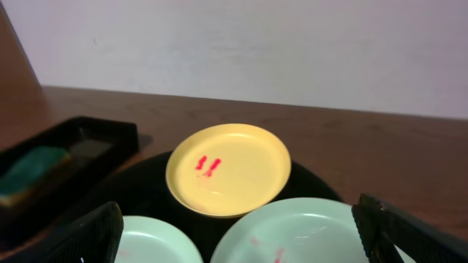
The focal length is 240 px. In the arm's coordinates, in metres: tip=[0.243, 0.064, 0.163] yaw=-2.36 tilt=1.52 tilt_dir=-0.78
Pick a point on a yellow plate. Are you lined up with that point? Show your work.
Yellow plate: at (230, 168)
Where the gripper would land, going straight down: below the image
Gap right in the image ~ -0.013 m
Gap up in the image ~ 0.230 m
Image right, in the arm's axes = (cos(yaw), sin(yaw)) = (cos(-2.36), sin(-2.36)) = (-0.710, -0.704)
Image up, in the arm's axes = (-sin(yaw), cos(yaw)) = (0.704, -0.710)
Move = gap right * image right + gap up * image up = -0.013 * (-0.710, -0.704) + 0.230 * (0.704, -0.710) = (0.171, -0.154) m
New position = tip + move = (0.243, 0.064) + (0.171, -0.154) = (0.414, -0.090) m
Distance to move = sqrt(0.171**2 + (-0.154)**2) = 0.230 m
Lined up (within 0.02 m)? 0.230 >= 0.02, so no
